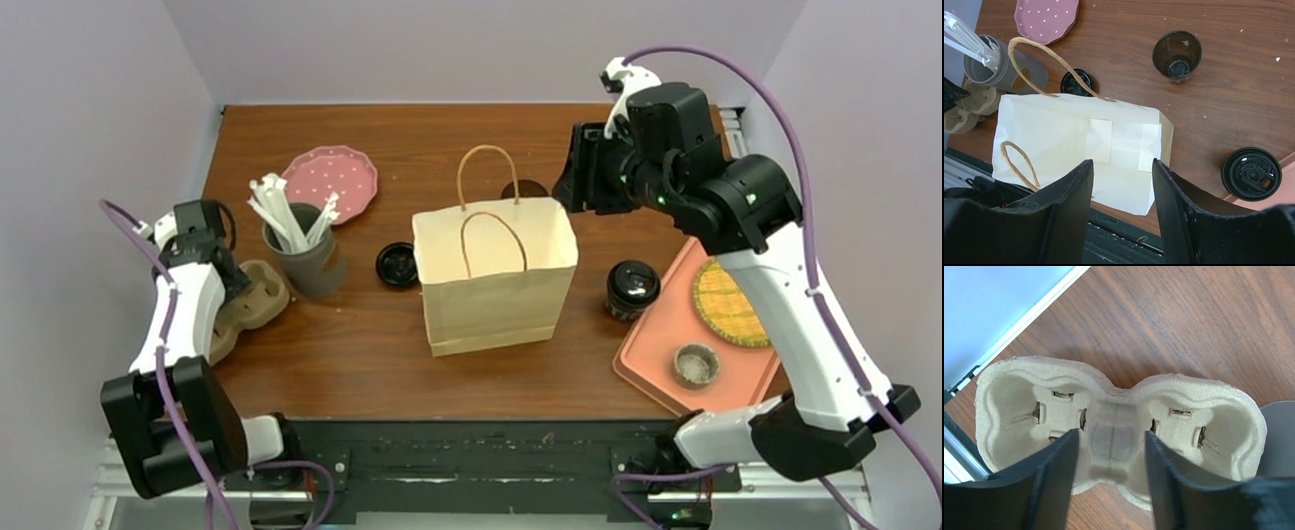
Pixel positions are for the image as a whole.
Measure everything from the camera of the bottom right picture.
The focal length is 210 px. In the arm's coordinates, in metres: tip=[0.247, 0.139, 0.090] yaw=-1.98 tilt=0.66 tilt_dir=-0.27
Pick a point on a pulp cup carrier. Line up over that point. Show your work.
Pulp cup carrier: pixel (1114, 403)
Spot straight below the gripper: (1111, 435)
Offset right in the picture ≈ 0.003 m
Offset up in the picture ≈ 0.023 m
Picture right, in the arm's axes = (cos(yaw), sin(yaw)) = (cos(-1.98), sin(-1.98)) = (-0.398, -0.917)
Picture up, in the arm's axes = (-sin(yaw), cos(yaw)) = (0.917, -0.398)
Move = offset right × picture right + offset up × picture up = 0.003 × (-0.398, -0.917) + 0.023 × (0.917, -0.398) = (0.020, -0.012) m
Goal = tip + move = (0.247, 0.139) + (0.020, -0.012) = (0.267, 0.127) m
Length of the move = √(0.020² + (-0.012)²) = 0.023 m
Lined up before moving (within 0.02 m)? 0.023 ≥ 0.02, so no
